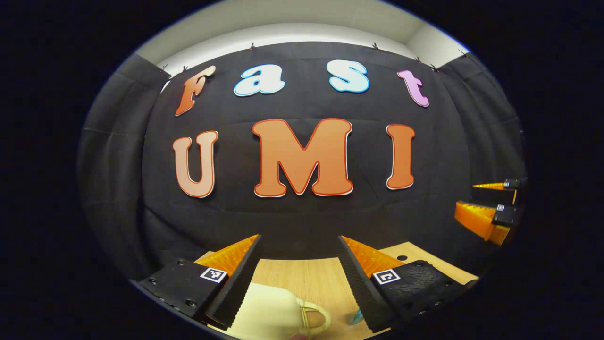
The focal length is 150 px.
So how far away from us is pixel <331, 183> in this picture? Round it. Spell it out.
fifty-six centimetres
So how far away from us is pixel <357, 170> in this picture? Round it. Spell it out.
fifty-five centimetres
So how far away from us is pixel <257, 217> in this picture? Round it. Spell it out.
sixty-two centimetres
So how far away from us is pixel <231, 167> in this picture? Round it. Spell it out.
fifty-nine centimetres
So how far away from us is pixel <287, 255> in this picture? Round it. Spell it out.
sixty-three centimetres
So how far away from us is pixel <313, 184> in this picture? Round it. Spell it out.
fifty-six centimetres
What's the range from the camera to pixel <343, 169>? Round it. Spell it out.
fifty-five centimetres
